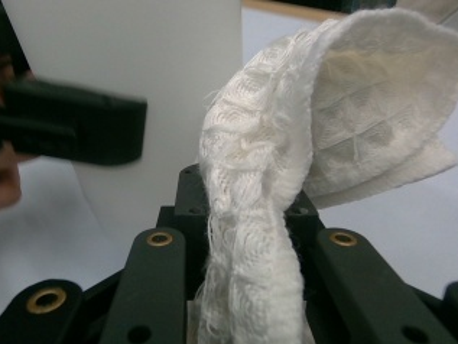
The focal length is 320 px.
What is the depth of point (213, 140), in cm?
8.6
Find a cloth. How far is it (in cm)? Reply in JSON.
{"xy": [325, 117], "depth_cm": 11.3}
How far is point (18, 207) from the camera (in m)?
0.24
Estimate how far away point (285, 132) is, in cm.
8.1
